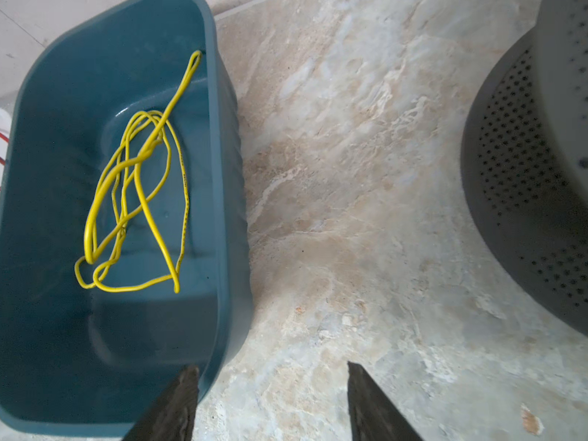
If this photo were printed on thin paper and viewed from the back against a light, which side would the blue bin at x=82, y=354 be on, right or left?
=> right
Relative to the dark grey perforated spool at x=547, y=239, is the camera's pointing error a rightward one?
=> no
